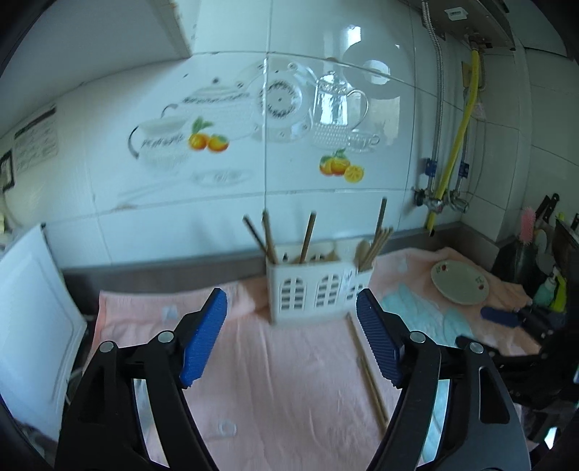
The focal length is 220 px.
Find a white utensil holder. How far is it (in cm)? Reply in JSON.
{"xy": [316, 290], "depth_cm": 36.4}
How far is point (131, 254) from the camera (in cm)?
35.0
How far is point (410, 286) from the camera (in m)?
0.499
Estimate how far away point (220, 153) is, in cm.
33.1
